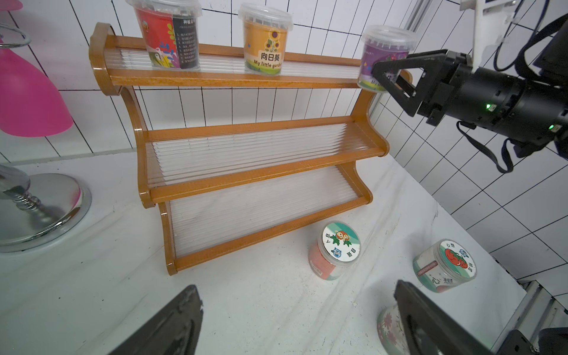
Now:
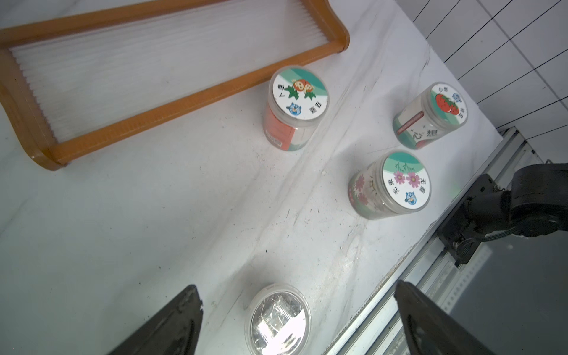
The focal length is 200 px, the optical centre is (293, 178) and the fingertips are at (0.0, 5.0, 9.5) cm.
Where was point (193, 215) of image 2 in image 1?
[249, 328]
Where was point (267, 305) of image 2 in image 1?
out of view
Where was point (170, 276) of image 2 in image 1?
out of view
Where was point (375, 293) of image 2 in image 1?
out of view
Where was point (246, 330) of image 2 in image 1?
out of view
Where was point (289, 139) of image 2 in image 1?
[329, 272]
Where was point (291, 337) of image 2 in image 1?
out of view
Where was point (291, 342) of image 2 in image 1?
out of view
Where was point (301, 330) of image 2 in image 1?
out of view
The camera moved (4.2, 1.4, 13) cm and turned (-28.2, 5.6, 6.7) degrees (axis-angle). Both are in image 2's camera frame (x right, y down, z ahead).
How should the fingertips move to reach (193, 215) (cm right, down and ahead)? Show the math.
In image 1: (249, 328)
Lens distortion: small
With the camera's turn undone = (249, 328) rotated by (28.2, -5.6, -6.7) degrees = (248, 214)
Shift in x = 248 − 193 = 55 px
Pixels from centre = 248 − 293 = -45 px
Depth = (focal length × move right − pixels from centre × move ahead) ÷ shift = (200 × 4.2 − (-45) × 13) ÷ 55 = (840 − (-585)) ÷ 55 = 1425 ÷ 55 = 25.9 cm
Right of the camera ≈ -13.1 cm
Down from the camera ≈ 4.5 cm
From the fingertips = (right, down, depth) − fingertips = (-13.1, 4.5, 25.9) − (0.0, 5.0, 9.5) = (-13.1, -0.5, 16.4) cm
Would closing now pinch that exact spot? no
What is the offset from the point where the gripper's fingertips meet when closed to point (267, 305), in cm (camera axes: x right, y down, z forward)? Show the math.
In image 1: out of view, so can't triangulate
Depth ≈ 21.8 cm
Right of the camera ≈ -2.8 cm
Down from the camera ≈ 13.0 cm
From the fingertips = (right, down, depth) − fingertips = (-2.8, 13.0, 21.8) − (0.0, 5.0, 9.5) = (-2.8, 8.0, 12.3) cm
Would closing now pinch that exact spot? no
